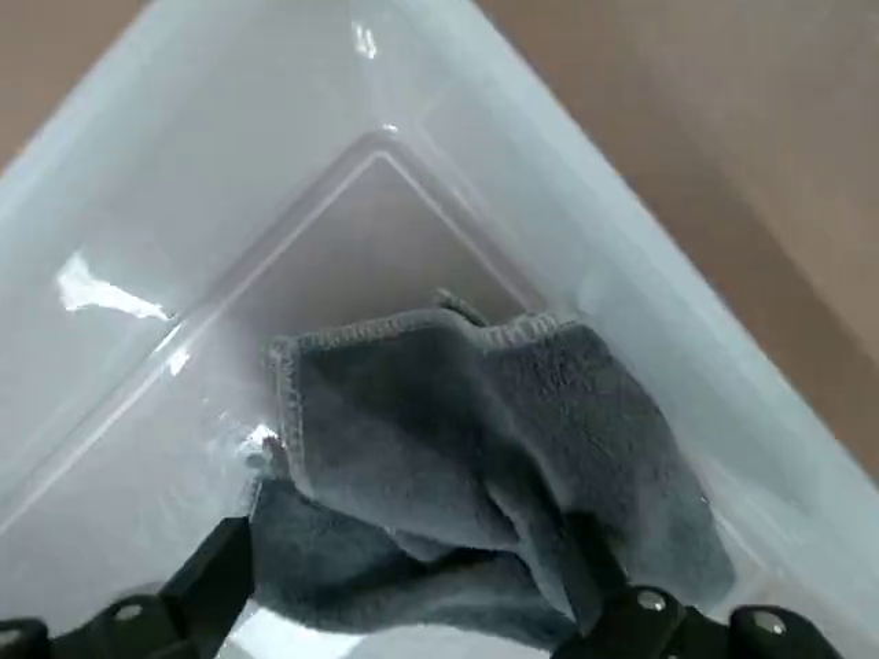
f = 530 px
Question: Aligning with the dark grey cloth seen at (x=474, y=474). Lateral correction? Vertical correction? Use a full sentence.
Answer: The sideways and vertical offset from the gripper's axis to the dark grey cloth seen at (x=474, y=474) is 18 millimeters right and 14 millimeters up.

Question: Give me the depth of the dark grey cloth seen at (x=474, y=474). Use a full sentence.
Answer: The dark grey cloth seen at (x=474, y=474) appears at a camera distance of 152 millimeters.

